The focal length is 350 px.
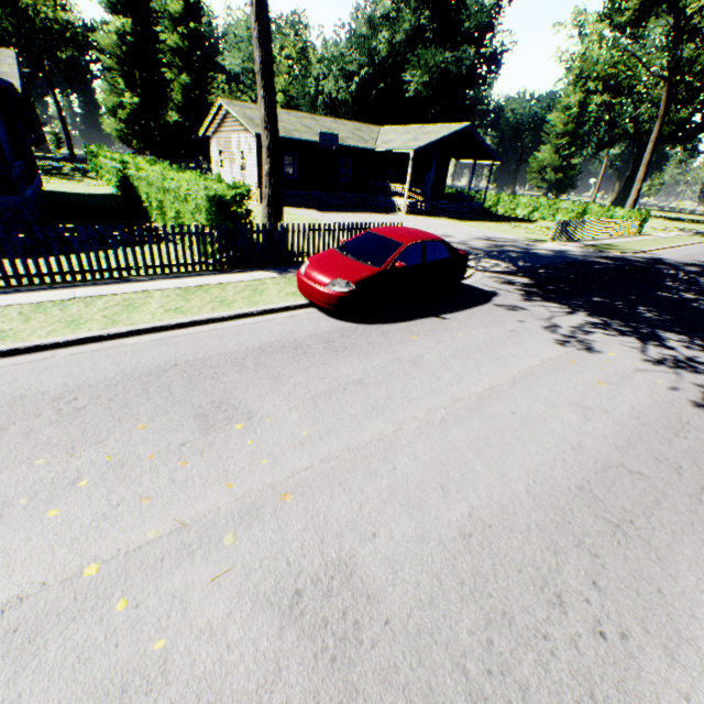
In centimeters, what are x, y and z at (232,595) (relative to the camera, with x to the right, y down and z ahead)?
(-91, 186, 269)

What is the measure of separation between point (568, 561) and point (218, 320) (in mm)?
6620

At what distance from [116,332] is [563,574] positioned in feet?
23.3

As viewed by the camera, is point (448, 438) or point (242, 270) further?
point (242, 270)

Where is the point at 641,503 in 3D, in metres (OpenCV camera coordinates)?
(3.16, 1.65, 3.83)

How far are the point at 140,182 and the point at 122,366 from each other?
1609cm

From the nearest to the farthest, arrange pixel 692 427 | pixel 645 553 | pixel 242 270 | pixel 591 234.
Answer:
pixel 645 553 < pixel 692 427 < pixel 242 270 < pixel 591 234

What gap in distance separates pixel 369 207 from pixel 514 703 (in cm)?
3255

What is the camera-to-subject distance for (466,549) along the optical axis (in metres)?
3.18

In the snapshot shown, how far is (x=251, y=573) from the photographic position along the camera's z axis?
2.85 meters

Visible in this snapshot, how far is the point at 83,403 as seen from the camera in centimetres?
455

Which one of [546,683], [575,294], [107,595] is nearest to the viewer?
[546,683]

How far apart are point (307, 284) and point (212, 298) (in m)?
2.19

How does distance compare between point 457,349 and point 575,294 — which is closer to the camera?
point 457,349

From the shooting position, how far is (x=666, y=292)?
40.7 feet

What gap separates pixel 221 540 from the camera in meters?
3.07

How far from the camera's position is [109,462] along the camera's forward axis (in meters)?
3.73

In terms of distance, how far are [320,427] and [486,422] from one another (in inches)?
90.4

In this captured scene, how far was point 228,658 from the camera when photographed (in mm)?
2354

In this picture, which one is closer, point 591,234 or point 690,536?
point 690,536

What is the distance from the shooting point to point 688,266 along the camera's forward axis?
1736cm

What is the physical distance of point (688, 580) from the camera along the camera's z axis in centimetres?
311

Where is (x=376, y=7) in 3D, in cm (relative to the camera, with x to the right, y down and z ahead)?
(290, -4044, 4128)
